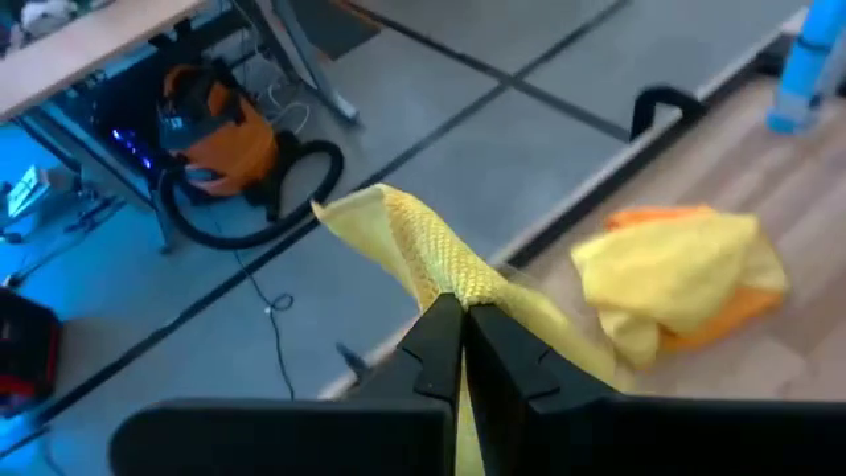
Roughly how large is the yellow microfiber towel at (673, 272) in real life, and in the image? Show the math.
Real span ≈ 20.6 cm
Edges: (598, 310), (760, 229)
Span in the image = √((760 - 598)² + (310 - 229)²) = 181 px
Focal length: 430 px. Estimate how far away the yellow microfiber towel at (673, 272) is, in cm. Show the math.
Distance = focal length × real span / span in the image = 430 × 20.6 / 181 = 48.9 cm
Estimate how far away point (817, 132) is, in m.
0.57
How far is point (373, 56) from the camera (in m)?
2.92
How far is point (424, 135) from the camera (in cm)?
225.1
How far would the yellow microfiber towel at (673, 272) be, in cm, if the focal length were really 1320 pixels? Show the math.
Distance = focal length × real span / span in the image = 1320 × 20.6 / 181 = 150.2 cm
